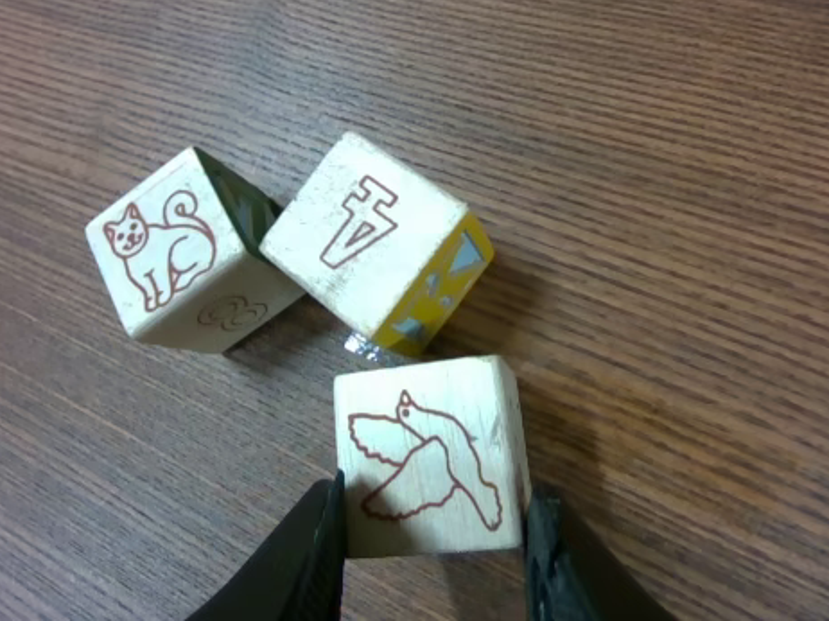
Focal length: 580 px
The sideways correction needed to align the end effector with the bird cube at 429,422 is 0.1 cm left.
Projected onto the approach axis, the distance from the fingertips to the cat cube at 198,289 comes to 3.1 cm.
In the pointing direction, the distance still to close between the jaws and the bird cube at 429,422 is 0.6 cm.
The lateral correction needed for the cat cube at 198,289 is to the left.
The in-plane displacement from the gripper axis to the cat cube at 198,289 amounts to 4.6 cm left and 2.6 cm up.
